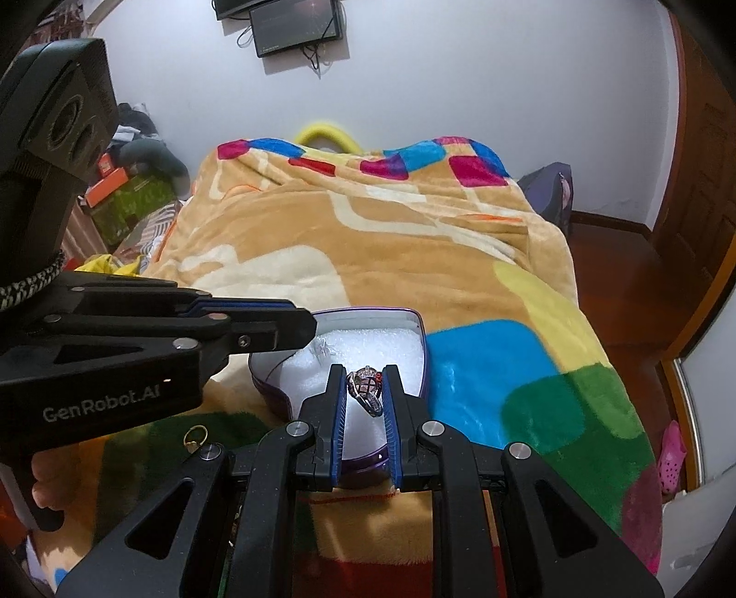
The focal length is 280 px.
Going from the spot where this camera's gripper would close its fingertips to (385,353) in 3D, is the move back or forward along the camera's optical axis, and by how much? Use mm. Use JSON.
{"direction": "forward", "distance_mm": 29}

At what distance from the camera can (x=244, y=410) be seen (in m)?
0.144

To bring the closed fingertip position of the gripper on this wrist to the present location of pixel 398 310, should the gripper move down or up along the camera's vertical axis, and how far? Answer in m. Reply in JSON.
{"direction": "up", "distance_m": 0.033}

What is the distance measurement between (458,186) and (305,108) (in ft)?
3.372

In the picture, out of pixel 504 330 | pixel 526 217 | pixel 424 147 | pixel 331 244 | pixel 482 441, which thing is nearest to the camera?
pixel 482 441

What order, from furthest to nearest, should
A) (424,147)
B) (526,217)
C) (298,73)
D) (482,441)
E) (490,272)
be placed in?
(298,73) > (424,147) > (526,217) > (490,272) > (482,441)

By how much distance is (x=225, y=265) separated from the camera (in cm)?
27.6

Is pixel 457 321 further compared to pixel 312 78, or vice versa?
pixel 312 78

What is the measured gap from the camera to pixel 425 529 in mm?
92

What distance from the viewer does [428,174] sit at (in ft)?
1.844

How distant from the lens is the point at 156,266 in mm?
311

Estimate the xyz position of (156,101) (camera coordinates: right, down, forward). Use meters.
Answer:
(-1.208, -1.208, 1.030)

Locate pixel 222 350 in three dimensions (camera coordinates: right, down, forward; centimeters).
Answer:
(-4.3, 1.5, 8.2)

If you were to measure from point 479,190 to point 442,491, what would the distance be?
555 millimetres

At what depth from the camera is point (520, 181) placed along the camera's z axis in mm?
1122

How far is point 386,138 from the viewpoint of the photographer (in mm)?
1183

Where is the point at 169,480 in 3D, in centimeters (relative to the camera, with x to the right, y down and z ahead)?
(-4.9, 4.6, 5.1)

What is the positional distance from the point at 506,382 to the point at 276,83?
148.7 cm

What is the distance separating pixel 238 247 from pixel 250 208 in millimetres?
65

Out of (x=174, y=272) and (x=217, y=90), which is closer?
(x=174, y=272)

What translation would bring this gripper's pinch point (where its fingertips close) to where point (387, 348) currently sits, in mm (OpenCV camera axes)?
(15, -11, 31)

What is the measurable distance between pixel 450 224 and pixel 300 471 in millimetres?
360

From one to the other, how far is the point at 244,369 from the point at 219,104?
1572 mm

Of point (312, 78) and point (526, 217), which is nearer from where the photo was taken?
point (526, 217)

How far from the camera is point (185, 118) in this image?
1.137 metres

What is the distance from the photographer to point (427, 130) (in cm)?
112.1

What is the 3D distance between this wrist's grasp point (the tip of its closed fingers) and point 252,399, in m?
0.075
